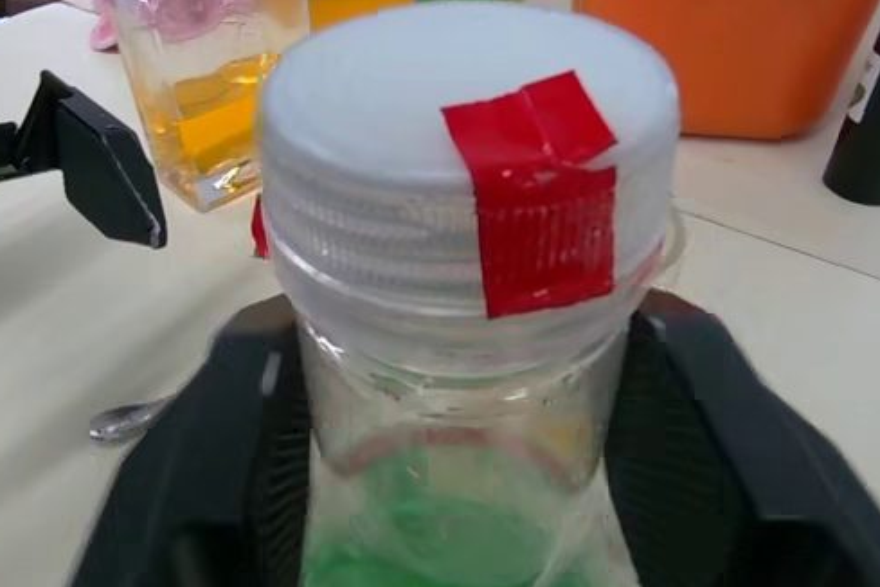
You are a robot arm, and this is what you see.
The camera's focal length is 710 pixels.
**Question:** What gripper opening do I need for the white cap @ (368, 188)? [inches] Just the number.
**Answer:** 1.5

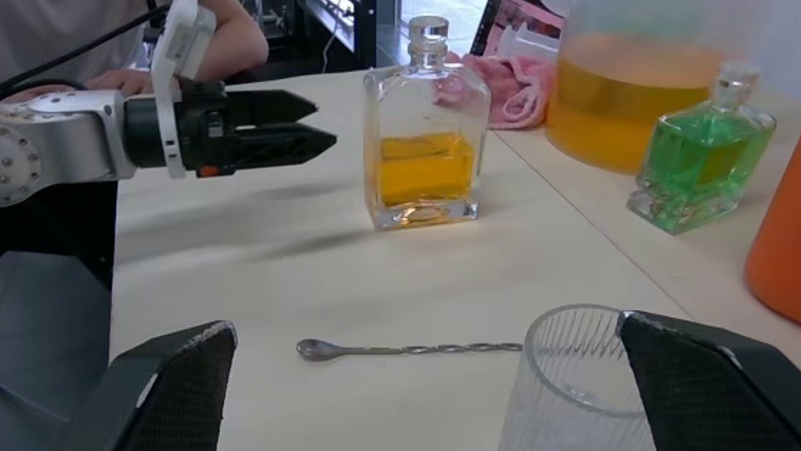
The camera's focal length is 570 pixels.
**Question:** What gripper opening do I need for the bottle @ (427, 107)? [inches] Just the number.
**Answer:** 3.6

